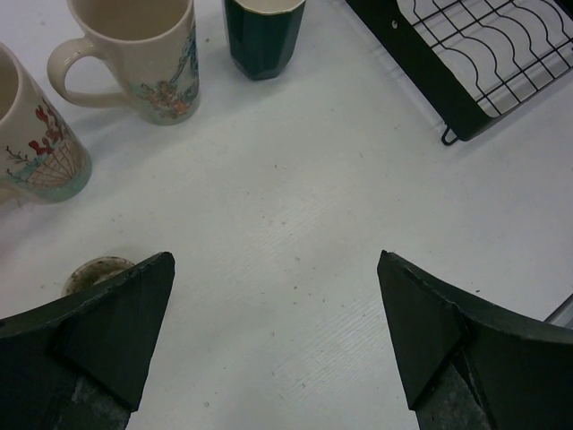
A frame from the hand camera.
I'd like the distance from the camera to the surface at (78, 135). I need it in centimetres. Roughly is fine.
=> approx. 37 cm
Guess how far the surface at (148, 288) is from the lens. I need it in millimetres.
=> approx. 126 mm
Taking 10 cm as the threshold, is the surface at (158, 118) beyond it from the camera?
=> yes
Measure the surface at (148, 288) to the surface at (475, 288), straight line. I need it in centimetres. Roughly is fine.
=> approx. 36 cm
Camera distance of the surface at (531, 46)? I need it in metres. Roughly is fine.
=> approx. 0.46 m
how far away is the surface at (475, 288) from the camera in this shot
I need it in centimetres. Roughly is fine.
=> approx. 38 cm
